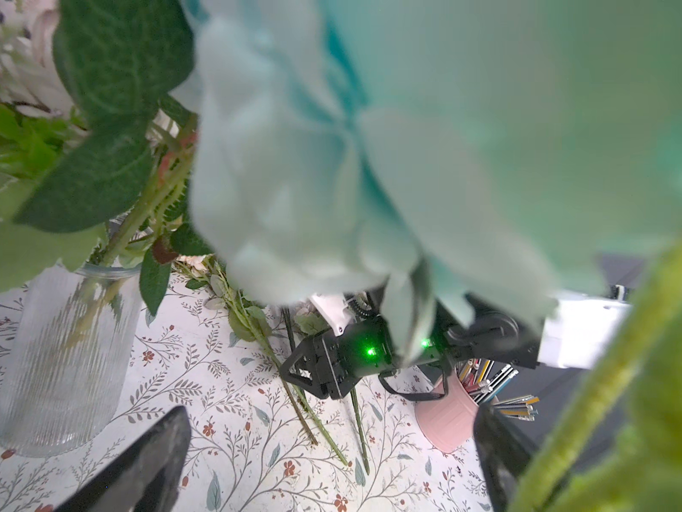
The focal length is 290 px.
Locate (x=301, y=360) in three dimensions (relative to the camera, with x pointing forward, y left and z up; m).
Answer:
(0.353, 0.049, -0.121)

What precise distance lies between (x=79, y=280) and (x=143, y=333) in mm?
206

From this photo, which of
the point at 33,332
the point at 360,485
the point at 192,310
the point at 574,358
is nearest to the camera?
the point at 33,332

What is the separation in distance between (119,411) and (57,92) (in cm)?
30.9

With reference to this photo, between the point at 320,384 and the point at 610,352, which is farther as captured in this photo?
the point at 320,384

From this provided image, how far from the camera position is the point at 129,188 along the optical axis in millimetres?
73

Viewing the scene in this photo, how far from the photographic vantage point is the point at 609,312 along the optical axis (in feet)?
0.817

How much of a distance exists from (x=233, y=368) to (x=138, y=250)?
282 mm

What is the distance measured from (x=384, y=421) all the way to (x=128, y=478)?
49.2 cm

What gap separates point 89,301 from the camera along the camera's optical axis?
19.8 cm

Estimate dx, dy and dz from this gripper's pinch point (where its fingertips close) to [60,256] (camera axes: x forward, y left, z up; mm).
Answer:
(19, 111, 51)

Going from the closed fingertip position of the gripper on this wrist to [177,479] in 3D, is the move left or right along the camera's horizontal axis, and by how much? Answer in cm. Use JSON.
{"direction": "left", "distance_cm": 4.6}

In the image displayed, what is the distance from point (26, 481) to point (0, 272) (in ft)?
0.802

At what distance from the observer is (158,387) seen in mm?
329

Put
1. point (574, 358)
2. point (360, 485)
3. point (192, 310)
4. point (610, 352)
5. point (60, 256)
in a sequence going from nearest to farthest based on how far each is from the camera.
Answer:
1. point (610, 352)
2. point (60, 256)
3. point (574, 358)
4. point (360, 485)
5. point (192, 310)

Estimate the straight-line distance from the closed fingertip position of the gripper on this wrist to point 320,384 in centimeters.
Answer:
24.6

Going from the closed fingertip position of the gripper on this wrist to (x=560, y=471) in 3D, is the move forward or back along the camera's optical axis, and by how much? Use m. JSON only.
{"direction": "back", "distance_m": 0.030}

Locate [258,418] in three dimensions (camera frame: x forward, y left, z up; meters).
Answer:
(0.370, 0.108, -0.198)

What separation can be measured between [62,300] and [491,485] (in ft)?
0.863

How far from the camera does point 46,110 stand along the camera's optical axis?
0.337ft

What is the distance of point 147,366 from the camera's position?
1.108 feet

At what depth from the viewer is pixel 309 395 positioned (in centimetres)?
44.3

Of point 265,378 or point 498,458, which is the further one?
point 265,378

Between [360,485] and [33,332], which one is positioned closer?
[33,332]

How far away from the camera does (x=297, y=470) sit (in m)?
0.350

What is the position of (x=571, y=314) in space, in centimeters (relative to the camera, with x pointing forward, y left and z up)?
(25.0, -19.4, -4.6)

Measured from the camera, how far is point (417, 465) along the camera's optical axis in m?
0.462
